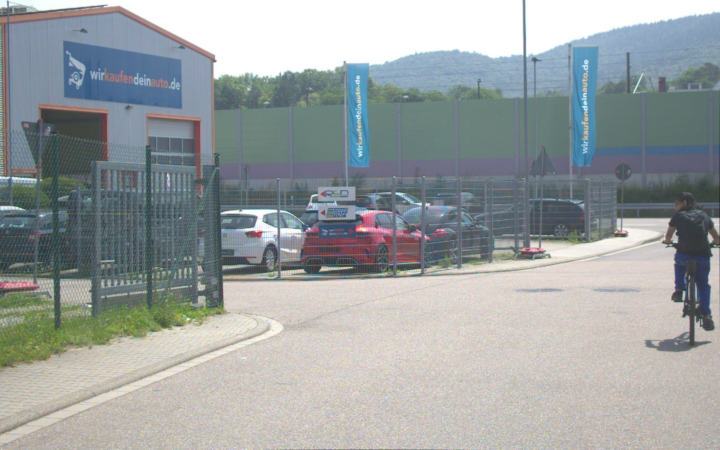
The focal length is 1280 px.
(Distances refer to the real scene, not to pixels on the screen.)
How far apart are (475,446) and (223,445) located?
155 centimetres

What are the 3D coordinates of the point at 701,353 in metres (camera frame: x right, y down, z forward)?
(3.48, 1.33, 12.98)

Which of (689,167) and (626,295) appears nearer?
(626,295)

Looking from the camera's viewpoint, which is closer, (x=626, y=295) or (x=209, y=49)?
(x=626, y=295)

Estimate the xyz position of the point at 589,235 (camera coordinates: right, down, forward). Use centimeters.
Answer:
(790, 50, 4384)

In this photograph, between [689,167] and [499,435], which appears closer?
[499,435]

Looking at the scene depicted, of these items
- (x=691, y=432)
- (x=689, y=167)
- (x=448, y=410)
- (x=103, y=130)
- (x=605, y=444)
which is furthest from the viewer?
(x=689, y=167)

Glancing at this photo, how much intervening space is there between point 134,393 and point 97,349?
8.39 ft

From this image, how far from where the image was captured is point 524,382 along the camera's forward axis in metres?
10.7

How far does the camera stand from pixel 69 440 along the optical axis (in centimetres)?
793

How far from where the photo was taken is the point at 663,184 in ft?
239

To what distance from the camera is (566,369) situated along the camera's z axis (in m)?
11.5

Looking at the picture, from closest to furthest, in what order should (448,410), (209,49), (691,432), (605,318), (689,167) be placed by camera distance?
(691,432), (448,410), (605,318), (209,49), (689,167)

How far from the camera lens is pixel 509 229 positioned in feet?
108

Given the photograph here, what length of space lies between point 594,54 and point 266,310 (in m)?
39.6

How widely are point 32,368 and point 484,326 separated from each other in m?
6.20

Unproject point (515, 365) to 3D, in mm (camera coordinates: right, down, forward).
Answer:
(1438, 1319, 11732)

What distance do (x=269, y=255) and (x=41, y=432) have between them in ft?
68.0

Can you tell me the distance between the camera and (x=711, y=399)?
9980 millimetres

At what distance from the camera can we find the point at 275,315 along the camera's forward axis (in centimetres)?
1705

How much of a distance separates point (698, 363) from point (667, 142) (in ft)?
205

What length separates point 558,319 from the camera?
16322 mm

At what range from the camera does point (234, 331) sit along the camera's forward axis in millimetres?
14194
